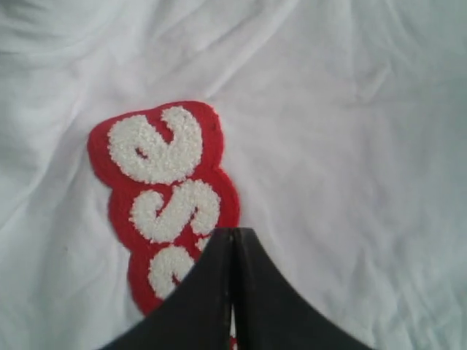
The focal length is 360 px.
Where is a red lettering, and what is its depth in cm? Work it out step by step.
Pixel: (164, 190)
Endpoints: (111, 221), (232, 184)
Size in pixels = sqrt((232 - 111)^2 + (221 - 184)^2) = 127 px
Actual size: about 6.4 cm
Depth = focal length * actual size / size in pixels = 360 * 6.4 / 127 = 18.1 cm
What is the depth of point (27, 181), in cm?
16.2
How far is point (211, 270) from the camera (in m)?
0.088
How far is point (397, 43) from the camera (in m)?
0.213
